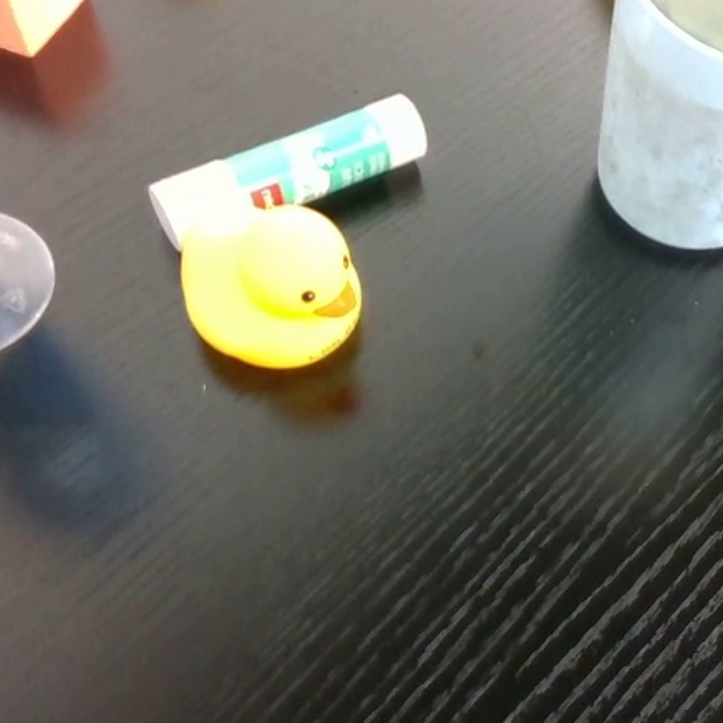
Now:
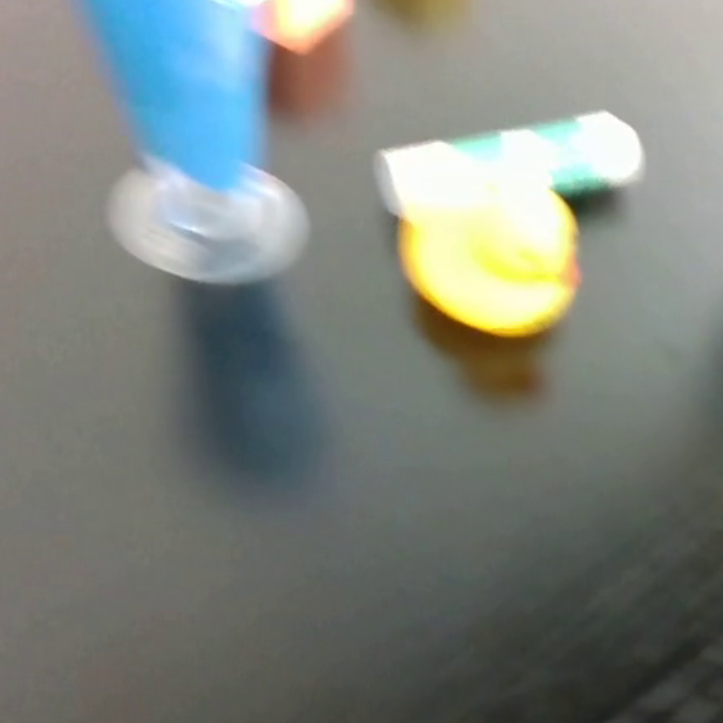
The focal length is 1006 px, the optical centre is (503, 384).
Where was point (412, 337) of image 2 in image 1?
[207, 384]
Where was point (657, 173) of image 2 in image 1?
[454, 139]
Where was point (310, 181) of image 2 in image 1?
[73, 213]
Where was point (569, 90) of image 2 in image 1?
[351, 51]
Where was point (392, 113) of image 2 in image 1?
[156, 112]
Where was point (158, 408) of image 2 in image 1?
out of view
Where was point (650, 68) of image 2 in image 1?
[437, 9]
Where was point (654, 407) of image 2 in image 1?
[471, 417]
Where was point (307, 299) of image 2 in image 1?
[86, 359]
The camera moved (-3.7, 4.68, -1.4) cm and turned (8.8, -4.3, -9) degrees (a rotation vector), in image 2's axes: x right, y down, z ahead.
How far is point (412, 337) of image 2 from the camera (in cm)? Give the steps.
Match in image 1: (207, 384)
Lens distortion: small
Corrected for the turn = (207, 384) rotated by (-8.8, 4.3, 9) degrees = (277, 497)
Parallax in y = 497 - 337 = 160 px
Pixels from centre = 497 - 384 = 113 px
Depth = (focal length * move down - pixels from centre * move ahead) / parallax = (1006 * 4.68 - 113 * (-1.4)) / 160 = (4708.08 - (-158.2)) / 160 = 4866.28 / 160 = 30.4 cm
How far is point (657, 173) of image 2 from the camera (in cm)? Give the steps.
Match in image 1: (454, 139)
Lens distortion: small
Corrected for the turn = (454, 139) rotated by (-8.8, 4.3, 9) degrees = (556, 299)
Parallax in y = 299 - 173 = 126 px
Pixels from centre = 299 - 384 = -85 px
Depth = (focal length * move down - pixels from centre * move ahead) / parallax = (1006 * 4.68 - (-85) * (-1.4)) / 126 = (4708.08 - 119) / 126 = 4589.08 / 126 = 36.4 cm
